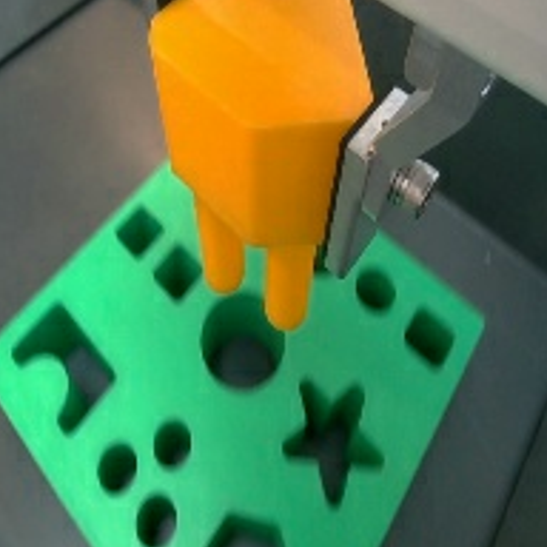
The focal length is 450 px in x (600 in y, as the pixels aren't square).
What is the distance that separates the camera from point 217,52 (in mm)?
120

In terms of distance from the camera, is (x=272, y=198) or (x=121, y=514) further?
(x=121, y=514)

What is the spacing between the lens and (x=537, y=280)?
1.211ft

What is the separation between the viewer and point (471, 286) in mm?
362

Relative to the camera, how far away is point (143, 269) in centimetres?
29.2

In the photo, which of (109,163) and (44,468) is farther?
(109,163)

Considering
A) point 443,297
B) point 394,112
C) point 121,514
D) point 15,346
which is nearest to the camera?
point 394,112

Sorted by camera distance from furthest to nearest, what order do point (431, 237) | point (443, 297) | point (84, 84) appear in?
point (84, 84), point (431, 237), point (443, 297)

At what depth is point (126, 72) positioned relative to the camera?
0.440 m

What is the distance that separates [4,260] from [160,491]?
0.699 ft

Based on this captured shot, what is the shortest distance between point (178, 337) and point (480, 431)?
0.210m

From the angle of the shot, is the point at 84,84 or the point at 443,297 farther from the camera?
the point at 84,84

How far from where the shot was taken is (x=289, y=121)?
0.111 m

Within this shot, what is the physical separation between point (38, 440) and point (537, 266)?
37.2cm

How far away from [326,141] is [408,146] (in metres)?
0.020

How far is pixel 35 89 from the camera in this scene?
42.3cm

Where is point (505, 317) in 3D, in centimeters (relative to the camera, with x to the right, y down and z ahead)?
(17.6, 2.5, 35.3)

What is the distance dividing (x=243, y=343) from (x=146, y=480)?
10.8 cm

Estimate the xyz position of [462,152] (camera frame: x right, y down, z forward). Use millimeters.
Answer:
(150, -73, 364)

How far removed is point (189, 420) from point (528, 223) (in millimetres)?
281

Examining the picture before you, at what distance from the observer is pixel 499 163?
348mm

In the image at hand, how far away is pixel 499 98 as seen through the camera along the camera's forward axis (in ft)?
1.067

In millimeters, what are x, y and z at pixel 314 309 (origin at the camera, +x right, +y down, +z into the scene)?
(26, 17, 288)
